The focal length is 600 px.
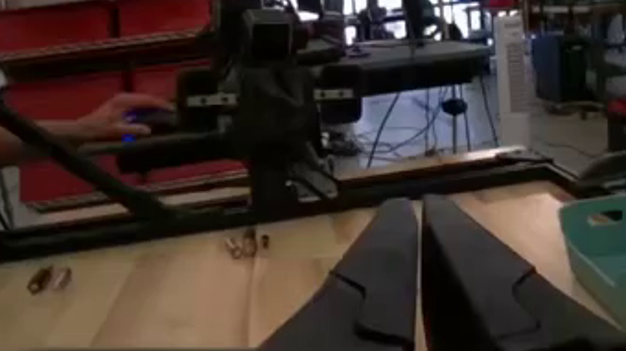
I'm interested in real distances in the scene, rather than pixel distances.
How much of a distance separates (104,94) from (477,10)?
2.967 metres

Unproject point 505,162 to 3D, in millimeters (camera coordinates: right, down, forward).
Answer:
(266, -18, 816)

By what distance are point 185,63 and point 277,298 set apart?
2.103 meters

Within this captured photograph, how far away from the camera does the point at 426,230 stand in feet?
0.302

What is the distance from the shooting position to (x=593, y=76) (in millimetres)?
4247

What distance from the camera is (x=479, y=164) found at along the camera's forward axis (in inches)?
32.21

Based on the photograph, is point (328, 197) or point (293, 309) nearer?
point (293, 309)

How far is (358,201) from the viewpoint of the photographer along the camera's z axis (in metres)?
0.770

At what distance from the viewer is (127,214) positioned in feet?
2.611

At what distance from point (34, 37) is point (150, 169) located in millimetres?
1725

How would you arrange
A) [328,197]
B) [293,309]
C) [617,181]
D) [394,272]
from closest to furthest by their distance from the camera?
[394,272] → [293,309] → [617,181] → [328,197]

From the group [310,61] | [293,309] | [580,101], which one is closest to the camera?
[293,309]

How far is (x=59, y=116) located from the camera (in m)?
2.531

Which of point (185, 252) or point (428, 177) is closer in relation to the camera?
point (185, 252)

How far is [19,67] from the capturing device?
248.6cm

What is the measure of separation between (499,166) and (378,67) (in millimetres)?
358

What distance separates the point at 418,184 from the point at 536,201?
14.9 cm

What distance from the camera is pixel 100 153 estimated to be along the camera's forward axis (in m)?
1.060

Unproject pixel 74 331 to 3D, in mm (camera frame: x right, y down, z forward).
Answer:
(-213, 139, 565)

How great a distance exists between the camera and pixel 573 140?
3.643 meters

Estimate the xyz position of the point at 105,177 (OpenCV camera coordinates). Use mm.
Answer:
(-248, 1, 742)

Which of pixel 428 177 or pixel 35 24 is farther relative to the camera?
pixel 35 24

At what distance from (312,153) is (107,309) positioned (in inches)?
12.71
